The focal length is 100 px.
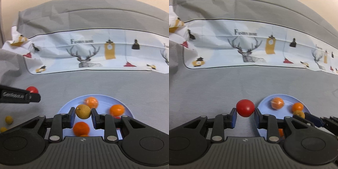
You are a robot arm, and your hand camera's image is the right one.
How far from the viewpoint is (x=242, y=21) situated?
0.41m

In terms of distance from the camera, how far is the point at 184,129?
0.187ft

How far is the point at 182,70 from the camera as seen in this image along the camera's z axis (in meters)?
0.29

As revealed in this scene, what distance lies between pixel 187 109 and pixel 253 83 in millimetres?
241

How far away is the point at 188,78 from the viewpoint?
0.29 meters

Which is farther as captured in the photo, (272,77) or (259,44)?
(259,44)

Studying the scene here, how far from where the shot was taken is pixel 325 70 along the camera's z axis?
0.66 metres

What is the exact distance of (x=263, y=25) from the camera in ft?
1.49

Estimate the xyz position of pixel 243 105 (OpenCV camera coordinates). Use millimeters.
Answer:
(-15, 32, 142)

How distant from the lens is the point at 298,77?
451 mm

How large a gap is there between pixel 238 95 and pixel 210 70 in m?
0.16

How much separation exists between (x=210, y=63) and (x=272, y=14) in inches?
16.63

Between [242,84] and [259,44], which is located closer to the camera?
[242,84]

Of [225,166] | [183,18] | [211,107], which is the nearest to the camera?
[225,166]

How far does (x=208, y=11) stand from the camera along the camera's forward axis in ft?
1.05

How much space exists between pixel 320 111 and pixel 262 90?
0.883ft

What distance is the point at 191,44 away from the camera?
14.14 inches

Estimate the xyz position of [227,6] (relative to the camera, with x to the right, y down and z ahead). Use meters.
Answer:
(-0.115, -0.380, 0.341)

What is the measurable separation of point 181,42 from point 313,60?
87.4 centimetres

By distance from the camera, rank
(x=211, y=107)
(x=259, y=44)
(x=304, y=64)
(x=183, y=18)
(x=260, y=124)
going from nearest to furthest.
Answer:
(x=260, y=124), (x=211, y=107), (x=183, y=18), (x=259, y=44), (x=304, y=64)

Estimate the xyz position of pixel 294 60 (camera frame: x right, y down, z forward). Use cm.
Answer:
(27.3, -15.6, 58.5)

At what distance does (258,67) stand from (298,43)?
38.1 cm
